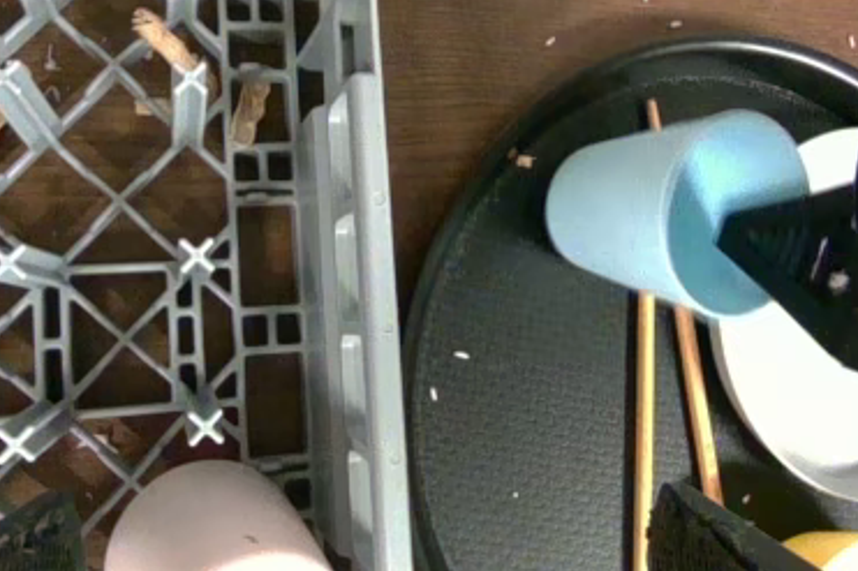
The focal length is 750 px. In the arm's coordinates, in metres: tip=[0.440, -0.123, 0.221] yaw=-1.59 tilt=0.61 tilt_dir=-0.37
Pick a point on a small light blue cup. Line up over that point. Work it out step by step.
Small light blue cup: pixel (651, 188)
Spot straight below the gripper: (241, 402)
Offset right in the picture ≈ 0.140 m
Offset up in the picture ≈ 0.081 m
Picture right, in the arm's axes = (cos(yaw), sin(yaw)) = (cos(-1.59), sin(-1.59)) = (-0.019, -1.000)
Picture up, in the arm's axes = (-sin(yaw), cos(yaw)) = (1.000, -0.019)
Move = offset right × picture right + offset up × picture up = 0.140 × (-0.019, -1.000) + 0.081 × (1.000, -0.019) = (0.078, -0.142) m
Goal = tip + move = (0.440, -0.123) + (0.078, -0.142) = (0.518, -0.265) m
Length of the move = √(0.078² + (-0.142)²) = 0.162 m
Lined up to begin with (within 0.02 m)? 0.162 ≥ 0.02, so no
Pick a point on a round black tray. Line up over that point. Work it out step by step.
Round black tray: pixel (516, 322)
Spot straight below the gripper: (241, 402)
Offset right in the picture ≈ 0.124 m
Offset up in the picture ≈ 0.034 m
Picture right, in the arm's axes = (cos(yaw), sin(yaw)) = (cos(-1.59), sin(-1.59)) = (-0.019, -1.000)
Picture up, in the arm's axes = (-sin(yaw), cos(yaw)) = (1.000, -0.019)
Move = offset right × picture right + offset up × picture up = 0.124 × (-0.019, -1.000) + 0.034 × (1.000, -0.019) = (0.032, -0.125) m
Goal = tip + move = (0.440, -0.123) + (0.032, -0.125) = (0.472, -0.248) m
Length of the move = √(0.032² + (-0.125)²) = 0.129 m
Lined up to begin with (within 0.02 m)? 0.129 ≥ 0.02, so no
